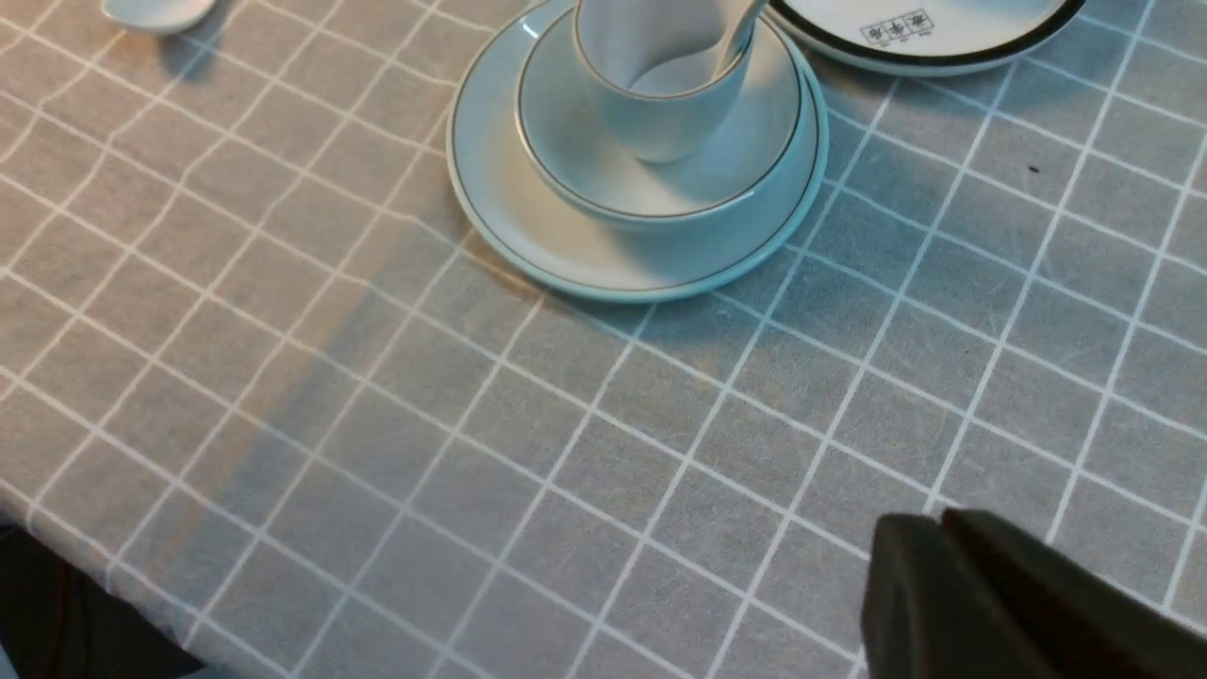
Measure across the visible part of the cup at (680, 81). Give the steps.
True span ≈ 6.5 cm
Opposite edges: (581, 81), (742, 81)
Span in pixels = 742 − 581 = 161 px
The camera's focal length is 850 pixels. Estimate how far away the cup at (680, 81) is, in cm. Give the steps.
Depth = focal length × true span / span in pixels = 850 × 6.5 / 161 = 34.3 cm
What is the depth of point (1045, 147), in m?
0.423
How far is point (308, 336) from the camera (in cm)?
40.1
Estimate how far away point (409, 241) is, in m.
0.417
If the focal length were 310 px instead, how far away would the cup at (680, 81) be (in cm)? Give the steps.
Depth = focal length × true span / span in pixels = 310 × 6.5 / 161 = 12.5 cm
